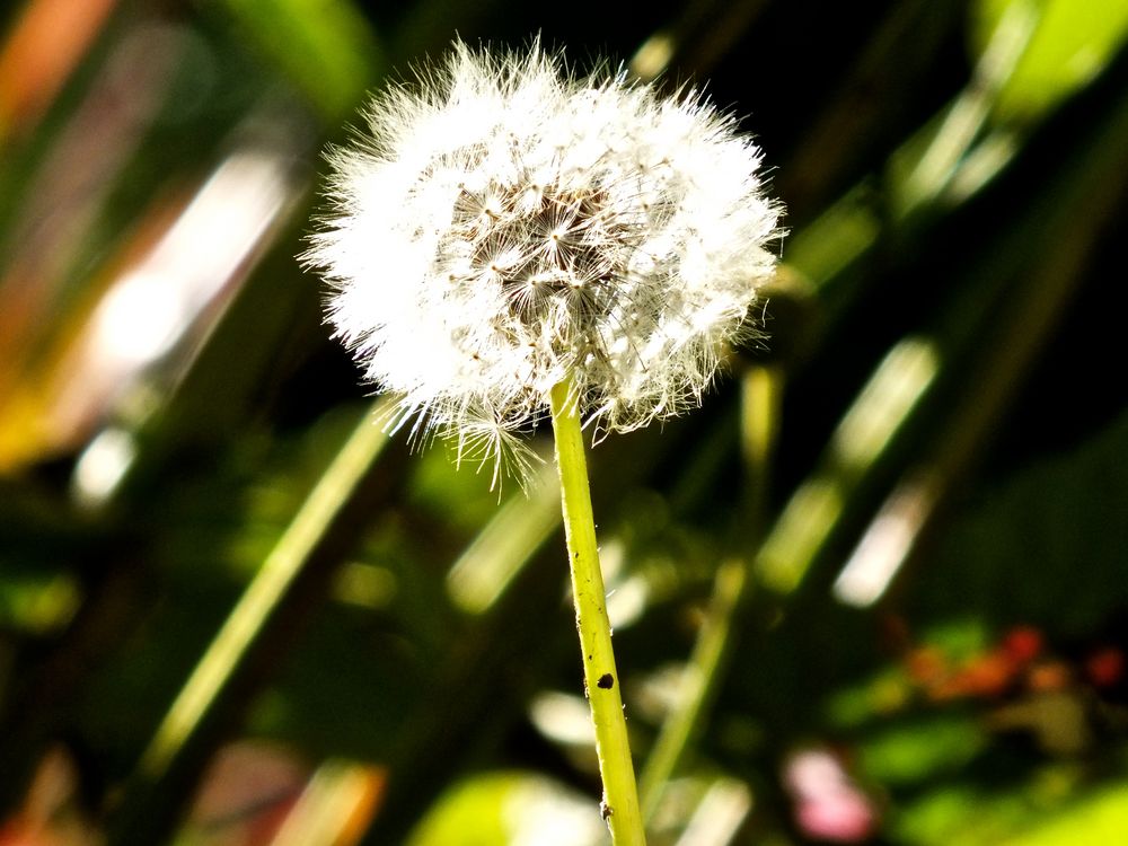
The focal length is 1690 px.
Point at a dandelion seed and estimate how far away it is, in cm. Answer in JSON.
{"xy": [540, 246], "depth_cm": 15.6}
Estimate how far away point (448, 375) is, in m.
0.16
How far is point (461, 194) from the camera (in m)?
0.17
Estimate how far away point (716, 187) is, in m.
0.16
